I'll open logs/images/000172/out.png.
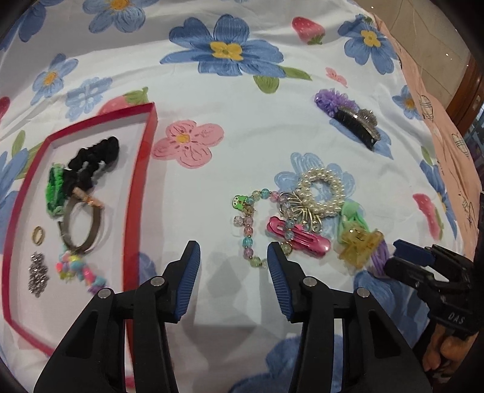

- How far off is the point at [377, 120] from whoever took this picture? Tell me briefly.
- That's 0.32 meters.
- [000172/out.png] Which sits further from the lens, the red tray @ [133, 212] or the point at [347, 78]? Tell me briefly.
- The more distant is the point at [347, 78].
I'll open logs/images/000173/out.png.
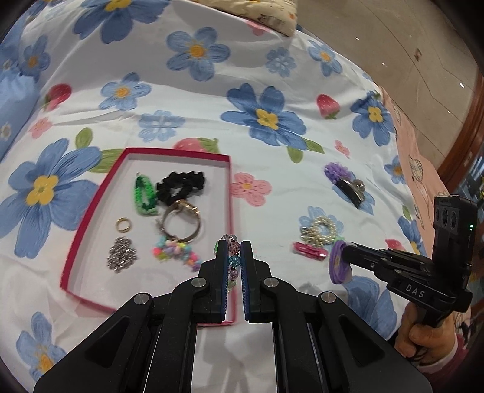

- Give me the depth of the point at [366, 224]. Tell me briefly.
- About 0.35 meters.
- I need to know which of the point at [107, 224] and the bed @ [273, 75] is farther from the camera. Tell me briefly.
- That's the bed @ [273, 75].
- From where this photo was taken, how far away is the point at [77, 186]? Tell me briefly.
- The depth is 0.24 meters.
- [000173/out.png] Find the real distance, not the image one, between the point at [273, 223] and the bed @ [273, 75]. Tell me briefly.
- Straight line: 0.48 meters.
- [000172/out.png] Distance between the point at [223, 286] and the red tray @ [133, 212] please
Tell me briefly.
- Somewhere around 0.09 meters.
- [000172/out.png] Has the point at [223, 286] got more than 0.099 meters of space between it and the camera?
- Yep.
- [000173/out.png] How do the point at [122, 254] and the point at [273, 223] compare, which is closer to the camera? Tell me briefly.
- The closer one is the point at [122, 254].
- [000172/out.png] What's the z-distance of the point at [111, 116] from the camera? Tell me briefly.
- The depth is 0.20 meters.
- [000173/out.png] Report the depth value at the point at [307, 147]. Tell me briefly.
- Its depth is about 0.51 meters.
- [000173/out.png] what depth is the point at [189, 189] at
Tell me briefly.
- The camera is 0.29 meters from the point at [189, 189].
